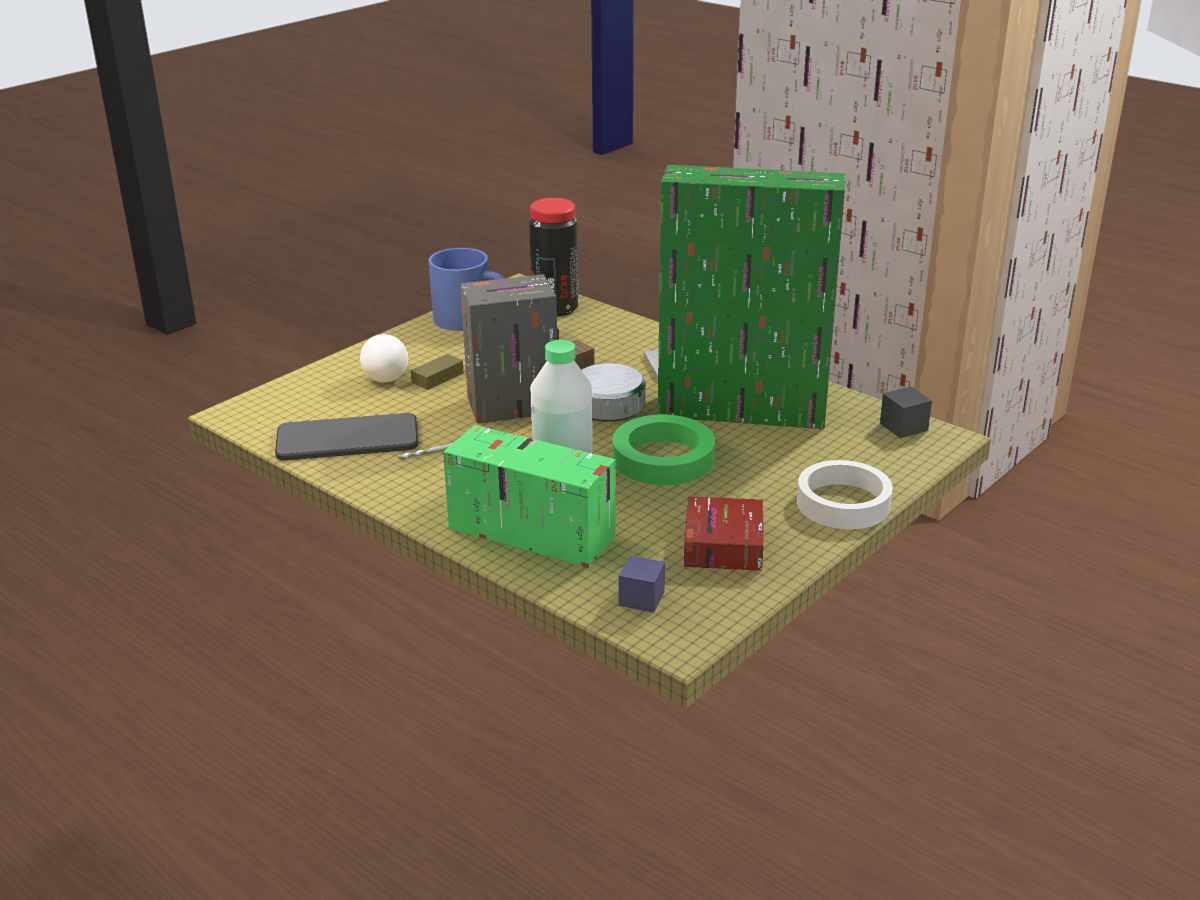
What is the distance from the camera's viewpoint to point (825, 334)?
58.33 inches

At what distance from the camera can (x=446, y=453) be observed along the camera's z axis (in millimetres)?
1325

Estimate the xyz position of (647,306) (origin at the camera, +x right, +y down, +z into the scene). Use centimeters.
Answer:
(12.6, -38.1, 364.9)

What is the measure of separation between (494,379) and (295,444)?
0.752 feet

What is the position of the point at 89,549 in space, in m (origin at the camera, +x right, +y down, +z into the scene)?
(-0.995, 0.194, 2.683)

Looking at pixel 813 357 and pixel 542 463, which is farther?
pixel 813 357

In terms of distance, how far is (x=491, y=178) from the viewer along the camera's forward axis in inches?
178.76

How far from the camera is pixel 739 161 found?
113.04 inches

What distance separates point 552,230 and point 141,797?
109.3 cm

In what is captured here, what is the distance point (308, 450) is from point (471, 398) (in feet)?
0.647

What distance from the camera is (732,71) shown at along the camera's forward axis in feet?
18.562

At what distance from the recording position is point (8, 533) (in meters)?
2.734

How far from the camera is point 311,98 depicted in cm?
536.8

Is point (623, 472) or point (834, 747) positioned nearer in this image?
point (623, 472)

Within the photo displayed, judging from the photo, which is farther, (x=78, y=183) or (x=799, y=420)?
(x=78, y=183)

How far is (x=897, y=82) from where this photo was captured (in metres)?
2.559

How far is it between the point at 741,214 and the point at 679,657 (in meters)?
0.492
